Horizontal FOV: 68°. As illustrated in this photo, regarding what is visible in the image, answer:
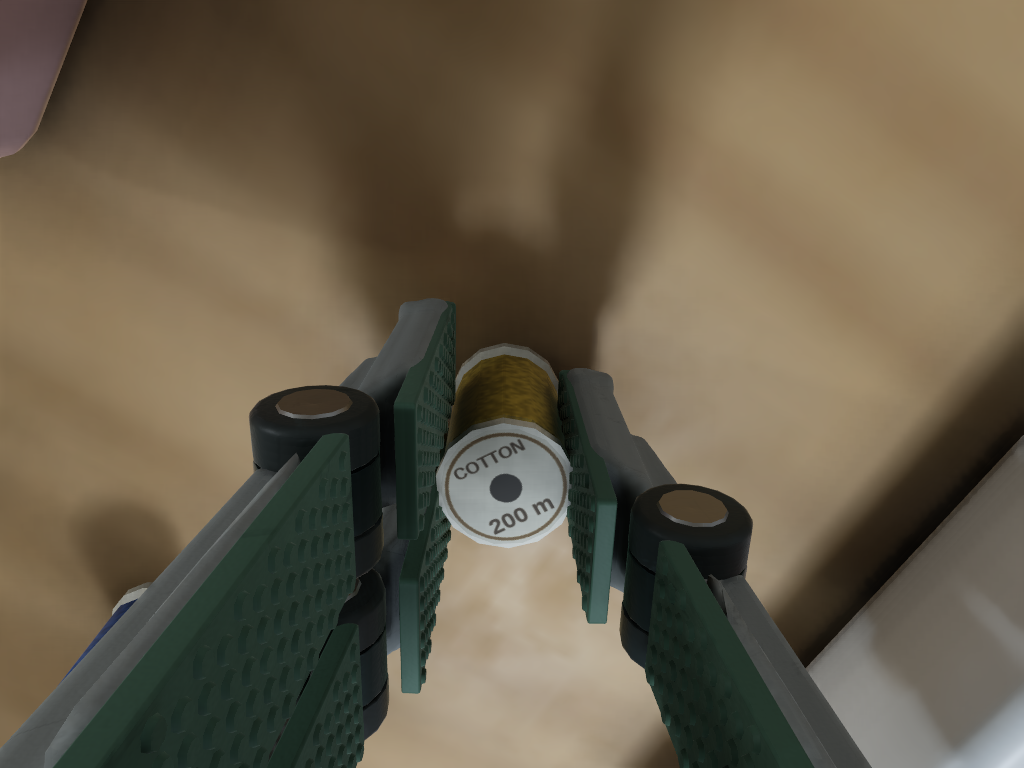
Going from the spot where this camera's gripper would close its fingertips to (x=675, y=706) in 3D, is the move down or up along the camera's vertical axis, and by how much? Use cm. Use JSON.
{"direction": "down", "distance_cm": 3.1}

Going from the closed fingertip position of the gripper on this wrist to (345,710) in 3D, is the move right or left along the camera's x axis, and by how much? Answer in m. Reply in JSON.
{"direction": "left", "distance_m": 0.025}

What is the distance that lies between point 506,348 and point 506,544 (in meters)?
0.060

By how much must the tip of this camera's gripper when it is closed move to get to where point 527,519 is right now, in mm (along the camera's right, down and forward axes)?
(5, 14, -7)

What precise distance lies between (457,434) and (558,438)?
0.075 ft

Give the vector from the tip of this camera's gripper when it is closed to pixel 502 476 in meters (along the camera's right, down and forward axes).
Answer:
(-0.001, 0.004, -0.011)

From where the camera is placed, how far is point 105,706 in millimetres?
60

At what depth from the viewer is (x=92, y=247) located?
7.93 inches

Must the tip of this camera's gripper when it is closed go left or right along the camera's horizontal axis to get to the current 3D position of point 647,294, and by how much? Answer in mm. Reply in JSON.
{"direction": "right", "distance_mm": 39}

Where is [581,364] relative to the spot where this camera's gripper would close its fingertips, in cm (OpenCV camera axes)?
(2.1, -2.2, 3.9)

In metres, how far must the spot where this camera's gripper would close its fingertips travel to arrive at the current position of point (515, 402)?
0.012

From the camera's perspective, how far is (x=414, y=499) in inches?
5.06

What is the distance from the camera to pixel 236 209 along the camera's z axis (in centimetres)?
19.8

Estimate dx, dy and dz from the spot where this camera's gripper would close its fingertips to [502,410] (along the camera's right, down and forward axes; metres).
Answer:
(-0.001, -0.010, -0.006)

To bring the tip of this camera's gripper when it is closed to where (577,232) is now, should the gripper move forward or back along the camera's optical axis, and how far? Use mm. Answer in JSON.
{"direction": "forward", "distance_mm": 26}

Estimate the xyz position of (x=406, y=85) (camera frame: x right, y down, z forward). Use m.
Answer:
(-0.026, -0.075, 0.188)

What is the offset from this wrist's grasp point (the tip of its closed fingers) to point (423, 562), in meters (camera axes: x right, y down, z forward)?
(-0.015, 0.017, -0.034)

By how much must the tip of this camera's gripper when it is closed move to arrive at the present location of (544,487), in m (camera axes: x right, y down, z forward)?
(0.009, 0.007, -0.010)

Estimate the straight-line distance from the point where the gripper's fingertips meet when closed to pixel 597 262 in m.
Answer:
0.062

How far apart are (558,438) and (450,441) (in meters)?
0.025
